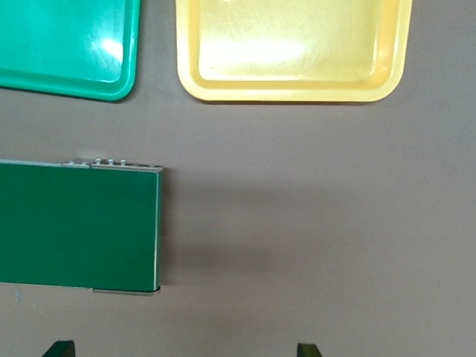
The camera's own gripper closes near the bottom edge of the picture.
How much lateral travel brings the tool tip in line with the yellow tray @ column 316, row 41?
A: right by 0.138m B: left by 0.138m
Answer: A
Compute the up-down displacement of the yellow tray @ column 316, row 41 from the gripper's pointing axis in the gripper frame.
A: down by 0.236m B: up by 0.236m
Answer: B
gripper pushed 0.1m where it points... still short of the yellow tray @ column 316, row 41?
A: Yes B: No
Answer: A
